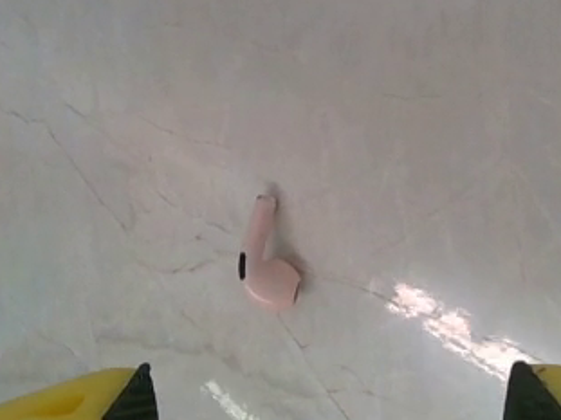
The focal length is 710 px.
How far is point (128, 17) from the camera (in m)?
0.239
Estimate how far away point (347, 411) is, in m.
0.199
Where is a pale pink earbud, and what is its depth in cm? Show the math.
Location: (273, 278)
Edge pixels: (250, 215), (279, 308)
Apparent span = sqrt((279 - 250)**2 + (308 - 215)**2) = 97 px
Physical span ~ 2.7 cm
Depth = focal length * physical span / apparent span = 710 * 2.7 / 97 = 19.8 cm
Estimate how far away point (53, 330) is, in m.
0.291
